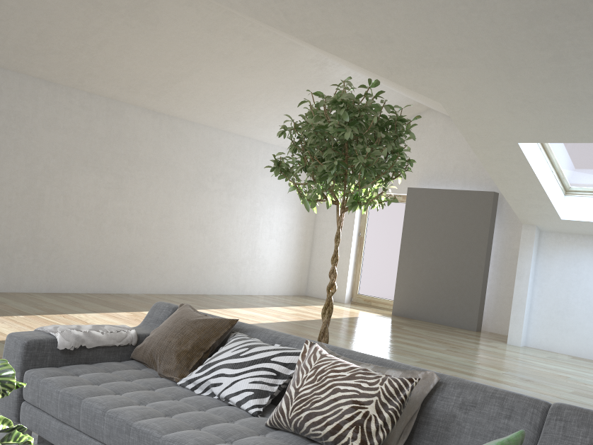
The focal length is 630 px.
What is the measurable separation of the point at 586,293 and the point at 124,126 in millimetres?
6882

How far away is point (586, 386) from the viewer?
6.14 m

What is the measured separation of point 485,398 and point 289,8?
493 centimetres

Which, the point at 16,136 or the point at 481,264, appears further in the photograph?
the point at 481,264

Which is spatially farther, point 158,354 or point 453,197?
point 453,197

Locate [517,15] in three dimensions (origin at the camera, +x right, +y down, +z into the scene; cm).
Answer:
(182, -170, 518)

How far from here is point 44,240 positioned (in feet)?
28.0

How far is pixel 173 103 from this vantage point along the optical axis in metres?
9.53

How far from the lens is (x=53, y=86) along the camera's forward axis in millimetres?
8504

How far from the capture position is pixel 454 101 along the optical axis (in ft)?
21.8

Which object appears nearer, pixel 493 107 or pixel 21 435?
pixel 21 435

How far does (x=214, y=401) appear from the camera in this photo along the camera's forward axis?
2691 millimetres

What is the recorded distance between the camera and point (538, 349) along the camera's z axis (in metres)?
8.55

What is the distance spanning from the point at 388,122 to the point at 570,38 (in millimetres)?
2742

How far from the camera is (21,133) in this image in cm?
824

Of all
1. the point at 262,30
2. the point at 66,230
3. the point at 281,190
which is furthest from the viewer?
the point at 281,190

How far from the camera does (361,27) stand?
6.13 metres

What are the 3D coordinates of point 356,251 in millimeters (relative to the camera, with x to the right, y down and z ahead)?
(1157, 562, 12080)

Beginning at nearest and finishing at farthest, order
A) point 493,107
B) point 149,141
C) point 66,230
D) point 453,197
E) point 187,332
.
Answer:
point 187,332, point 493,107, point 66,230, point 149,141, point 453,197

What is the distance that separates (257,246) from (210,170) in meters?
1.76

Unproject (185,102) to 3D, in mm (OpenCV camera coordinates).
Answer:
(-1649, -1769, 9566)

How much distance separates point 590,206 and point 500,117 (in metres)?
2.32

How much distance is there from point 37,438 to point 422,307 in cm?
828
